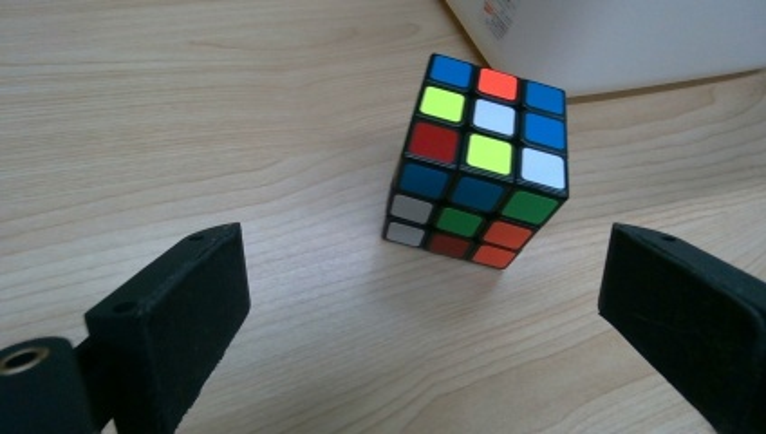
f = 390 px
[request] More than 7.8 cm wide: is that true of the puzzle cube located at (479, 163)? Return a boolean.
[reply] false
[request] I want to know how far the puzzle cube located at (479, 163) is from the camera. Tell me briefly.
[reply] Estimated at 12.7 cm.
